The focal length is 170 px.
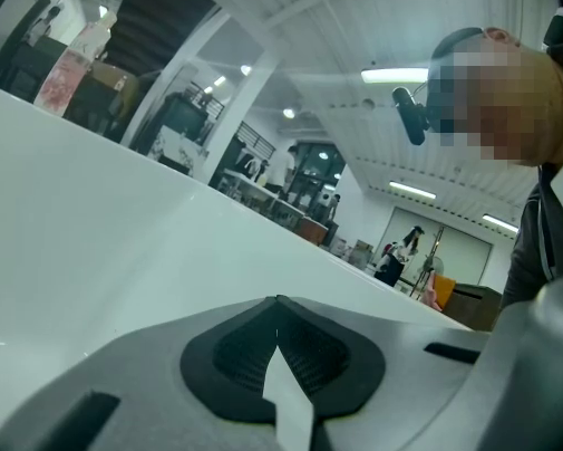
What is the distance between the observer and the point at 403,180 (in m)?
3.838

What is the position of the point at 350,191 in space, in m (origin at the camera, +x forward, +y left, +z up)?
(5.326, -2.297, 1.101)

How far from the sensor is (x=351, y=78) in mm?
1891

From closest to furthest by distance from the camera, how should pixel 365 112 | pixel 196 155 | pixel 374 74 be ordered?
pixel 196 155 → pixel 374 74 → pixel 365 112

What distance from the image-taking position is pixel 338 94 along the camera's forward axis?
2333mm

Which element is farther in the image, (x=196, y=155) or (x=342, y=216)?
(x=342, y=216)

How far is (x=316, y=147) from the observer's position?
5.296m

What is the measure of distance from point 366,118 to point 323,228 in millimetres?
2411

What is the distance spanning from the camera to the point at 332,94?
7.853 ft

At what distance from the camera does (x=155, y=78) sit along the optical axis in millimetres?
1096

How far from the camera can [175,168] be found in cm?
116.5

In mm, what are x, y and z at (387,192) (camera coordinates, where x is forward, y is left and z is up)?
(4862, -3379, 997)

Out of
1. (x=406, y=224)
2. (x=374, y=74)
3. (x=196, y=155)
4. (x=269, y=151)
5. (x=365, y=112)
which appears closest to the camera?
(x=196, y=155)

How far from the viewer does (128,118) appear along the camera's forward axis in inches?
47.29

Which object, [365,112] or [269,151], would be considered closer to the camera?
[365,112]

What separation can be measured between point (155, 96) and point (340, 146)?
3.677 metres

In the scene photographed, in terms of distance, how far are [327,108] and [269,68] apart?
1526 millimetres

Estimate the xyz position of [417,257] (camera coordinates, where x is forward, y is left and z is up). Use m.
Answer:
(4.404, -4.137, -1.024)

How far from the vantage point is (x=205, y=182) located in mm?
1792

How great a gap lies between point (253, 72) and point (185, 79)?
54.59 inches

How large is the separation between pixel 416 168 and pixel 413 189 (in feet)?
1.775

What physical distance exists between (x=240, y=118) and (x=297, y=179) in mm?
3989

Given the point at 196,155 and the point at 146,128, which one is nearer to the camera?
the point at 196,155
